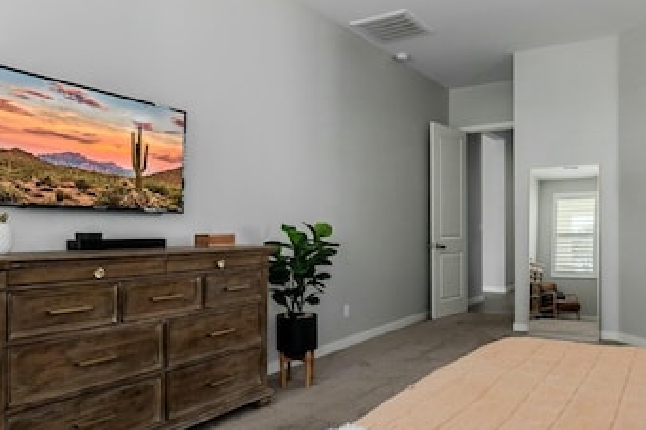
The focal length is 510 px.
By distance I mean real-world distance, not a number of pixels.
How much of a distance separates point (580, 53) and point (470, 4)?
5.24ft

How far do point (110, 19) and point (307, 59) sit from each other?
5.75ft

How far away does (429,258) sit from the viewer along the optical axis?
618 cm

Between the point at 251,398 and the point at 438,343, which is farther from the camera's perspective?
the point at 438,343

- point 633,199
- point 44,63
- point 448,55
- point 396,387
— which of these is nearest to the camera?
point 44,63

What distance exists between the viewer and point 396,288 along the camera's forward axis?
556cm

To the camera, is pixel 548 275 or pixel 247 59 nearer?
pixel 247 59

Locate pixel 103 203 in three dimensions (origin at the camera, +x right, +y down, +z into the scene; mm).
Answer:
(-1171, -56, 2918)

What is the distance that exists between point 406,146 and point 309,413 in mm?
3539

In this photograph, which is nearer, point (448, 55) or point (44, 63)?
point (44, 63)

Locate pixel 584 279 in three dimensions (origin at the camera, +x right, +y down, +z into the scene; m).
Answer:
(2.70, 0.66, 4.90)

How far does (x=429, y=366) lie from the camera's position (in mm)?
3955

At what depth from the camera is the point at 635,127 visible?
179 inches

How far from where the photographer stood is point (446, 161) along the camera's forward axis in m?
6.20

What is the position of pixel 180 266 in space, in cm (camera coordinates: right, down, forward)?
(-73, 27, 276)

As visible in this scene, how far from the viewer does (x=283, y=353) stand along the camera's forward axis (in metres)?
3.63

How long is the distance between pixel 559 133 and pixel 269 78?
10.2 feet

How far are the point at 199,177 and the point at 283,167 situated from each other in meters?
0.82

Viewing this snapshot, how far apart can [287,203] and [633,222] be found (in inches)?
130

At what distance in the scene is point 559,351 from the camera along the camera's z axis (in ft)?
6.99

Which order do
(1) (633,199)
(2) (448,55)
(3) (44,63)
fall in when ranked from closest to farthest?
(3) (44,63)
(1) (633,199)
(2) (448,55)

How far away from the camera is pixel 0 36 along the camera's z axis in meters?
2.59

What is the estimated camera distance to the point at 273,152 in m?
4.07
